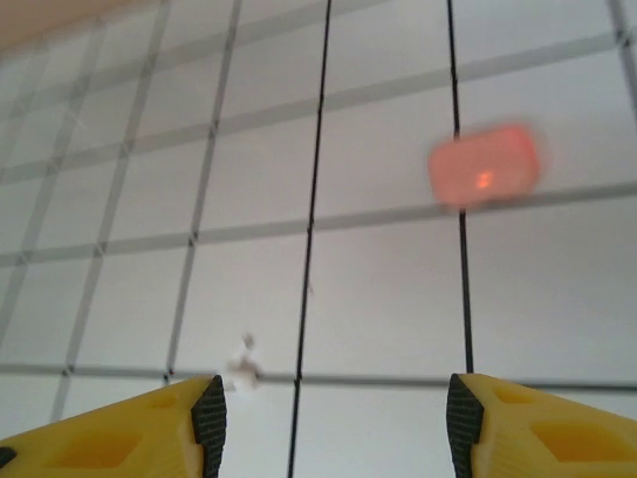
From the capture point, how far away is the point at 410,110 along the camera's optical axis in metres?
0.32

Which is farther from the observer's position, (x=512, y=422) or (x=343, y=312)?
(x=343, y=312)

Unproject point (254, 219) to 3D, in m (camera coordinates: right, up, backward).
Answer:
(-0.046, 0.014, -0.338)

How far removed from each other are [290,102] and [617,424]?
0.34 metres

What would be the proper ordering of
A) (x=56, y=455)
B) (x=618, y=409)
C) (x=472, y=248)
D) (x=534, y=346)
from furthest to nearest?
(x=472, y=248)
(x=534, y=346)
(x=618, y=409)
(x=56, y=455)

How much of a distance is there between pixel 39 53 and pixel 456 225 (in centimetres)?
58.6

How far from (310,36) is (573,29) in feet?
0.65

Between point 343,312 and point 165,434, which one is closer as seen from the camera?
point 165,434

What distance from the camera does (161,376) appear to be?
0.32 m

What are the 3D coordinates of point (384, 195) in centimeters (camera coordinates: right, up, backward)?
(4.3, 2.9, -30.0)

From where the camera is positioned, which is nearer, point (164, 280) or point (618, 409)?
point (618, 409)

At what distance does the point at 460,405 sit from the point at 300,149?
280mm

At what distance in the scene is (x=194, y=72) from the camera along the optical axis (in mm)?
434

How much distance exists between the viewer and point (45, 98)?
1.757 feet

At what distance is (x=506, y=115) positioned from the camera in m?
0.28

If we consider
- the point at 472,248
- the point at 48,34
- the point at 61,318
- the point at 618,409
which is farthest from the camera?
the point at 48,34

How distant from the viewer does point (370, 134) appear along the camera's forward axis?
32.2 cm

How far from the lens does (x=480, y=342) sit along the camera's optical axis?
0.24m

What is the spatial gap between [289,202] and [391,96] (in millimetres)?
104

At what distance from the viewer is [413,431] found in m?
0.24

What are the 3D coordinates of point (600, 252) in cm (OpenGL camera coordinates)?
(14.5, -0.7, -23.4)

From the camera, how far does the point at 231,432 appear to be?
0.28 metres

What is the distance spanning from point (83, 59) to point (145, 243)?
0.969ft
